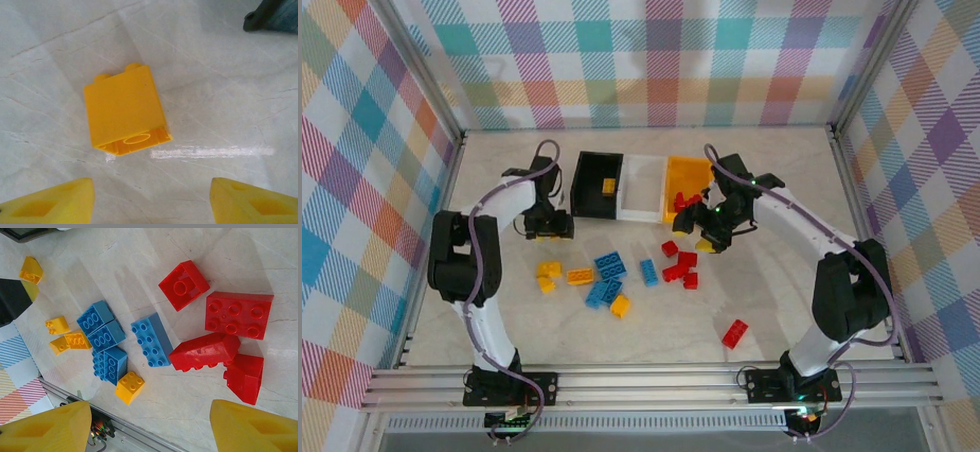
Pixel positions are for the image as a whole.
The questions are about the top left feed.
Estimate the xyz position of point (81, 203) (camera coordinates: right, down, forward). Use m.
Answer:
(-0.027, 0.036, 0.078)

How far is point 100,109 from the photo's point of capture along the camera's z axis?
85 mm

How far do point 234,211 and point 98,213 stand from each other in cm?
9.8

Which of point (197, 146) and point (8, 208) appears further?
point (197, 146)

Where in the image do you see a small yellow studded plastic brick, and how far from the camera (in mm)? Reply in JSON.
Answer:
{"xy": [123, 110], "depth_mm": 83}

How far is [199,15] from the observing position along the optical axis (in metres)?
0.091

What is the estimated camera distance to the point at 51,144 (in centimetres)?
11.3

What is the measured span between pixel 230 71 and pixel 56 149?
0.105 metres

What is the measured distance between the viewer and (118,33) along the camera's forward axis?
3.65 inches

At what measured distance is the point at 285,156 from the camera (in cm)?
12.0

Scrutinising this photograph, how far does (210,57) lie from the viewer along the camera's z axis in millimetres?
98

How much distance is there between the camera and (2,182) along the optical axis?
0.123 meters

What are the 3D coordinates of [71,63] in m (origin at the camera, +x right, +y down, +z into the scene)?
(-0.038, -0.024, 0.097)

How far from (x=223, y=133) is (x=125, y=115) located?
0.062 metres

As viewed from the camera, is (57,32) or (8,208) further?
(57,32)

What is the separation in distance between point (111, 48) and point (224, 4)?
56 mm

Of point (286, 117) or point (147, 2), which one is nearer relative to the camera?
point (147, 2)

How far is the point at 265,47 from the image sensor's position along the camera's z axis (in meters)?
0.096
